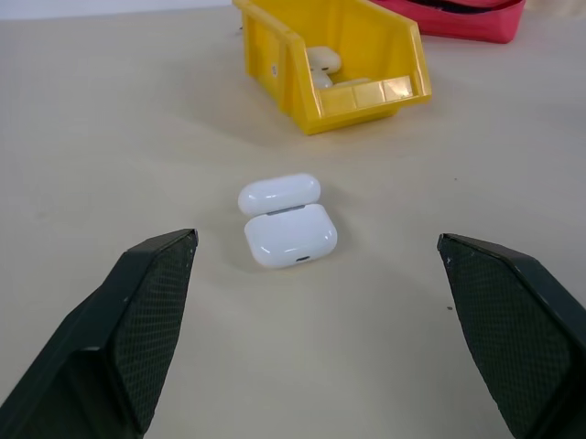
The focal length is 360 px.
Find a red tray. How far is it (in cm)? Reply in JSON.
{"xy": [497, 25], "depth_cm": 47.4}
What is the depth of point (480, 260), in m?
0.08
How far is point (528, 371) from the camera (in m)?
0.07
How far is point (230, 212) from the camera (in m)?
0.24
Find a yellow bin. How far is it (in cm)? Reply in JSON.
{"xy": [377, 41], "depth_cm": 32.9}
